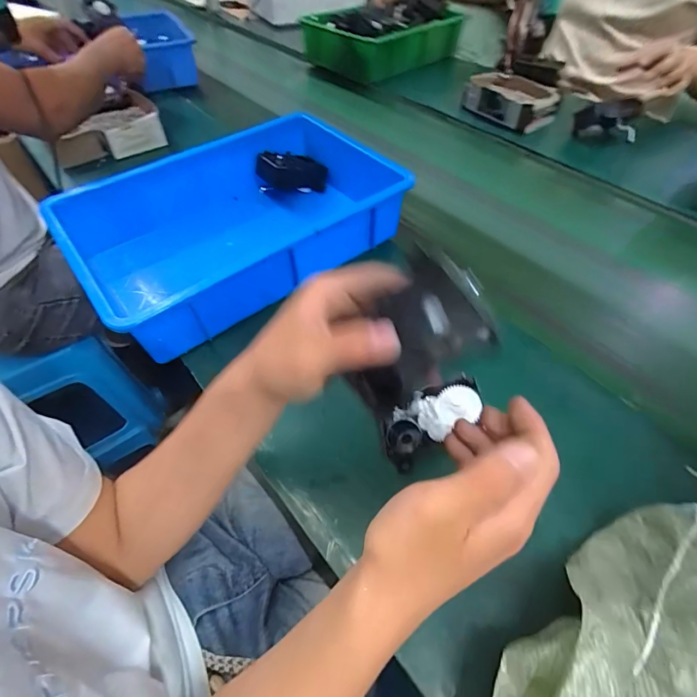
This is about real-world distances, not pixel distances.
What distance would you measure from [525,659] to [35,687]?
0.918 ft

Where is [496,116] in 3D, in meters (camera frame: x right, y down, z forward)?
(0.326, -0.510, 0.844)

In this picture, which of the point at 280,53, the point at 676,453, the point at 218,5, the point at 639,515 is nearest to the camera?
the point at 639,515

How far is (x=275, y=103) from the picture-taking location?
94.2 centimetres

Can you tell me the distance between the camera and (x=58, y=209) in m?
0.502

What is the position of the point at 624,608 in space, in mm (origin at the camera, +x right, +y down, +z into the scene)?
(188, 177, 261)

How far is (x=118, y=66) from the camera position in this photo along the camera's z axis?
2.640ft

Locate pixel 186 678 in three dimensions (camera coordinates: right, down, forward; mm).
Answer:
(-141, 287, 333)

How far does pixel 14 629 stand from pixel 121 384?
0.832 metres

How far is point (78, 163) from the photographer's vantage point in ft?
2.353

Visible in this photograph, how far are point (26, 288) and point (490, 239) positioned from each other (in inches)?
32.52

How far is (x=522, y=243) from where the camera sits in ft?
2.015

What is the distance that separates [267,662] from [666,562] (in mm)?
290

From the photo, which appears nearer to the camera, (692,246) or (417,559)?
(417,559)

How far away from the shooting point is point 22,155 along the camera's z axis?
3.001 feet

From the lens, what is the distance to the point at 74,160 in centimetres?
71.1

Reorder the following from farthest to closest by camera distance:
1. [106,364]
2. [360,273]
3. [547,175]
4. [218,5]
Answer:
[218,5], [106,364], [547,175], [360,273]

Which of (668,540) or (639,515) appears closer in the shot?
(668,540)

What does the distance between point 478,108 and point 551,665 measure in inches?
38.35

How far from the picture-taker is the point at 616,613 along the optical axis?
25.6 cm

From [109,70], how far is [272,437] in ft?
2.962

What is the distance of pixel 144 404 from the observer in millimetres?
1026

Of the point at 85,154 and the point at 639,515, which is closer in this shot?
the point at 639,515
